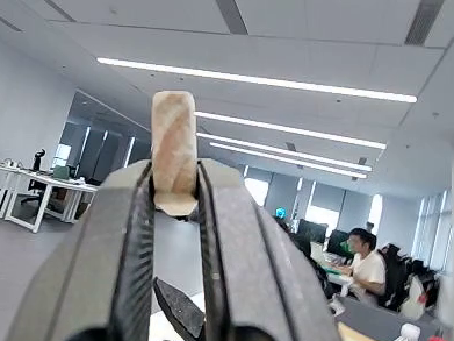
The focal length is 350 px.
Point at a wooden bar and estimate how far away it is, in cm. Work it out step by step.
Position in the image: (175, 132)
Endpoints: (174, 91), (174, 217)
Size in pixels = 217 - 91 = 126 px
Physical size ≈ 3.6 cm
Distance = focal length × physical size / size in pixels = 350 × 3.6 / 126 = 10.0 cm
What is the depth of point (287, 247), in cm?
6.3
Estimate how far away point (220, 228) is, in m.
0.065
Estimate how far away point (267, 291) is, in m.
0.056
